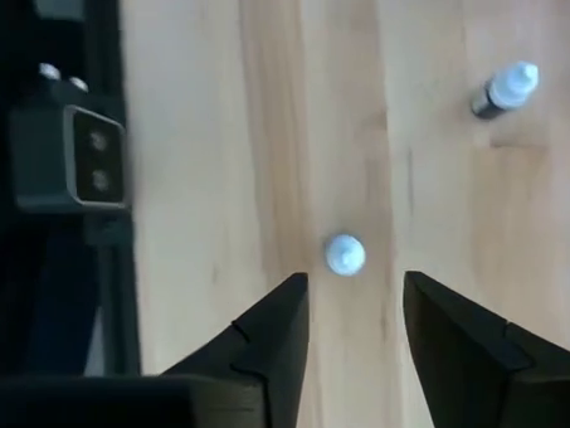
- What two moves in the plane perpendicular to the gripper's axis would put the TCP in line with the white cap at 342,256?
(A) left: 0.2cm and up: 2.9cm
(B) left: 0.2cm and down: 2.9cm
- (B)
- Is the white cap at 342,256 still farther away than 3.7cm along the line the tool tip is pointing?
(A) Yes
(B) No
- (A)
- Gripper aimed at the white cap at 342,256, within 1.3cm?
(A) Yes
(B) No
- (B)
